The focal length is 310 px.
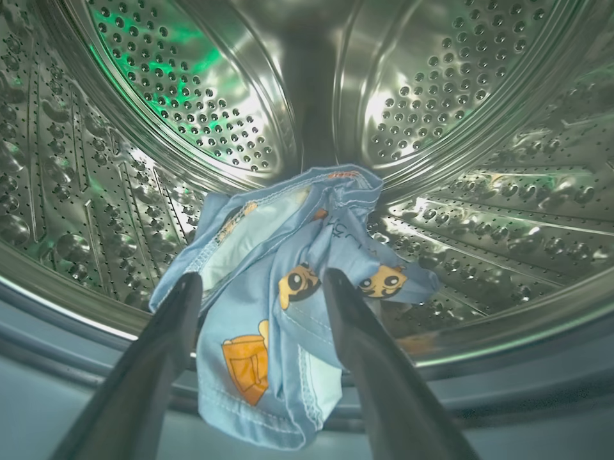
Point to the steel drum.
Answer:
(438, 96)

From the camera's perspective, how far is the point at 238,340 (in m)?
0.14

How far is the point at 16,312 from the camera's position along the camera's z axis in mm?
141

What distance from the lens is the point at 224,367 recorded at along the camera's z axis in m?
0.13

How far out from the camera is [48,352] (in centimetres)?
14.6

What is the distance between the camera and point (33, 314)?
14.4 centimetres
